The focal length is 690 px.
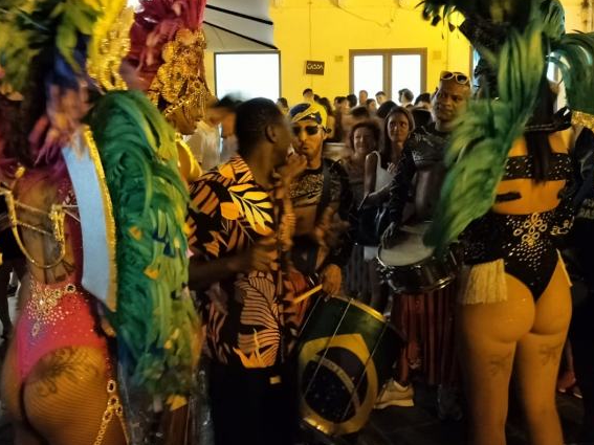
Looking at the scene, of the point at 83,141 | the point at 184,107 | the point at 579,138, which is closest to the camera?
the point at 83,141

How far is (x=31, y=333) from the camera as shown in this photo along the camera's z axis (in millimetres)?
2043

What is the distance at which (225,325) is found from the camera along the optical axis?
2680mm

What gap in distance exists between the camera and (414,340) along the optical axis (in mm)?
4623

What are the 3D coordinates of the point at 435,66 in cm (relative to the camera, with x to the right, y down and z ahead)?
(299, -338, 1481)

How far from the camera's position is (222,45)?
7726 mm

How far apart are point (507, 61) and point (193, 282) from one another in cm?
145

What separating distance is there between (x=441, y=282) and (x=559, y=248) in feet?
1.83

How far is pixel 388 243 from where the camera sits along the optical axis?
342 centimetres

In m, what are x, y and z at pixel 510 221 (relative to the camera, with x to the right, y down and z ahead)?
(0.87, -0.01, 2.85)

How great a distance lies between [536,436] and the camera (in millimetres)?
3049

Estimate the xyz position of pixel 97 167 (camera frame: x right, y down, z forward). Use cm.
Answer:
(-54, -15, 185)

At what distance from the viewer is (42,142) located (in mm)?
2013

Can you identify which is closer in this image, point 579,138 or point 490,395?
point 490,395

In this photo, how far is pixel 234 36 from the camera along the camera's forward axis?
26.0ft

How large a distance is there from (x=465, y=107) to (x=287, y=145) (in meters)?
0.72

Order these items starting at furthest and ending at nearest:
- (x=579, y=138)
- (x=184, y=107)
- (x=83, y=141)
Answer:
(x=579, y=138) > (x=184, y=107) > (x=83, y=141)

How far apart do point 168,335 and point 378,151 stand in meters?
3.81

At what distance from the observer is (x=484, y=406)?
9.66 feet

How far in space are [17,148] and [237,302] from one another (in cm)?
103

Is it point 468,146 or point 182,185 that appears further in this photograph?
point 468,146

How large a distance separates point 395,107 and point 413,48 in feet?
32.2

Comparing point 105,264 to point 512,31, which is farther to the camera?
point 512,31
